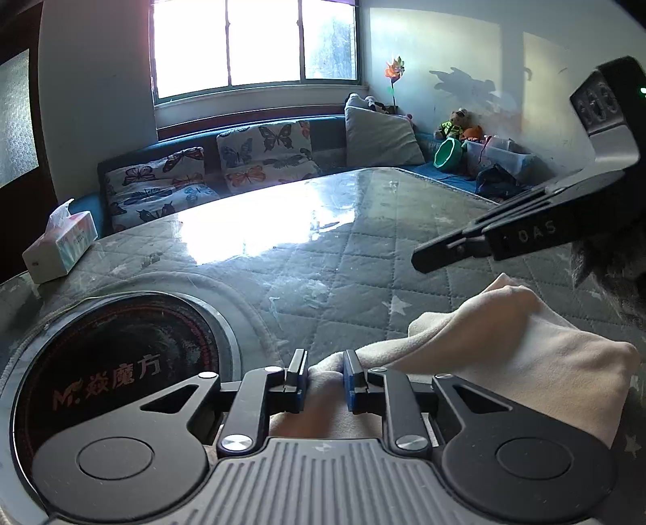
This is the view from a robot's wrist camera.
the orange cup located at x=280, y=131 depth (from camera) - Not visible.
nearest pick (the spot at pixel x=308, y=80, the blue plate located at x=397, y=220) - No blue plate in view.
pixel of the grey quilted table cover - x=324, y=283
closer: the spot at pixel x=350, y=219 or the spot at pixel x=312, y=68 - The spot at pixel x=350, y=219.
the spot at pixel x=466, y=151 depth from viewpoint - 1.718 meters.
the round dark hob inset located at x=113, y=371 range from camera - 0.190 meters.
